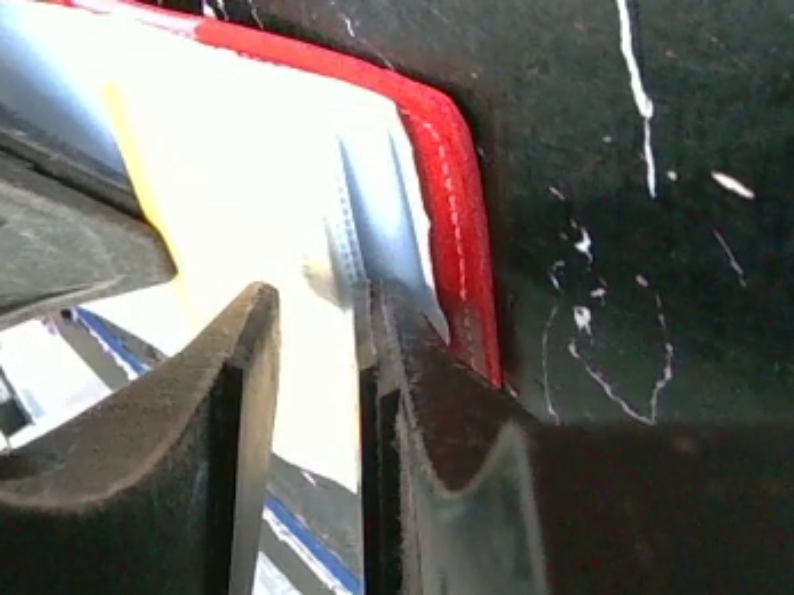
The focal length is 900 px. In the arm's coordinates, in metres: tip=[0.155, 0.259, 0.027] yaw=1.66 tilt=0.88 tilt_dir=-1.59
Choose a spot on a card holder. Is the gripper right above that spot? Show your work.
Card holder: pixel (445, 191)
Going straight down, the gripper lands at: (346, 277)
Offset right in the picture ~ 0.016 m
Offset up in the picture ~ 0.030 m
Picture right, in the arm's axes = (cos(yaw), sin(yaw)) = (cos(1.66), sin(1.66)) = (-0.089, 0.996)
Picture up, in the arm's axes = (-sin(yaw), cos(yaw)) = (-0.996, -0.089)
Move = offset right * picture right + offset up * picture up = 0.016 * (-0.089, 0.996) + 0.030 * (-0.996, -0.089) = (-0.031, 0.013) m
Goal = tip + move = (0.155, 0.259) + (-0.031, 0.013) = (0.124, 0.272) m
Length of the move = sqrt((-0.031)**2 + 0.013**2) = 0.034 m
Lined up (within 0.02 m)? 0.034 >= 0.02, so no
